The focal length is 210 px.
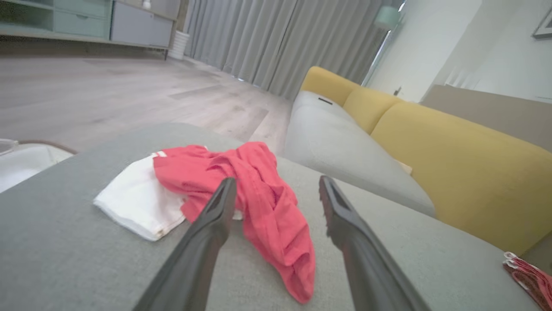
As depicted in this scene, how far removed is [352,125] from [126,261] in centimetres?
147.5

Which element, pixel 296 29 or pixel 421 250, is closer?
pixel 421 250

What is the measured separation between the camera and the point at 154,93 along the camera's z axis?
1.556 m

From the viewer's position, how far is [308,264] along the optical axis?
0.718 feet

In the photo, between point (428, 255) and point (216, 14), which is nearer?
point (428, 255)

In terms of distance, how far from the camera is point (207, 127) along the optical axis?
4.605 ft

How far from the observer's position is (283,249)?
22.0cm

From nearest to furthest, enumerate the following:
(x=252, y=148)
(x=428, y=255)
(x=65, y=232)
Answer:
(x=65, y=232), (x=252, y=148), (x=428, y=255)

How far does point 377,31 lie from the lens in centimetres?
322.3

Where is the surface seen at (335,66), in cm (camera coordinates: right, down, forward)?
(98.5, -165.2, 349.8)

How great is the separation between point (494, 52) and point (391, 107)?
89.2cm

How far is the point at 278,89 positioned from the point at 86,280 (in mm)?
3850

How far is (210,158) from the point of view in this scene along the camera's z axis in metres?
0.319

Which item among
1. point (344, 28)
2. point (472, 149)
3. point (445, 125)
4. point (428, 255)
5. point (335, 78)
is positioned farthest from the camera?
point (344, 28)

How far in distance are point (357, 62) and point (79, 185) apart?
395.9 cm

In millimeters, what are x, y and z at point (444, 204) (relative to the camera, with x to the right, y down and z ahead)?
(652, 154, 797)

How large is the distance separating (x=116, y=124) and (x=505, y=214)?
5.359 ft

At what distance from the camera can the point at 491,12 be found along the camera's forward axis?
144.5cm

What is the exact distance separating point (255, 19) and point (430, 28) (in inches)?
96.54

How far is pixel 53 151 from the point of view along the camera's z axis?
539 millimetres

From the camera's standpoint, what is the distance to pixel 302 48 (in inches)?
135.20

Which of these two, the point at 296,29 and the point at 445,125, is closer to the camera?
the point at 445,125

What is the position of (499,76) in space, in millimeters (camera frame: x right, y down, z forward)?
(1585, -633, 1408)
